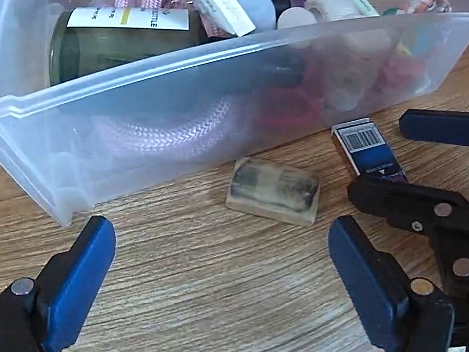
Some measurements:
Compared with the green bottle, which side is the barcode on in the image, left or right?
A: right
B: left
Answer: A
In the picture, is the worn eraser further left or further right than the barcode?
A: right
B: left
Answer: B
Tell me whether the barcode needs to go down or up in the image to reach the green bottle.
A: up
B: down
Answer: A
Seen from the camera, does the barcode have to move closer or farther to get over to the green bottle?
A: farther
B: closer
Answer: B
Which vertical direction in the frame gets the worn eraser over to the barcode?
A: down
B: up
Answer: B
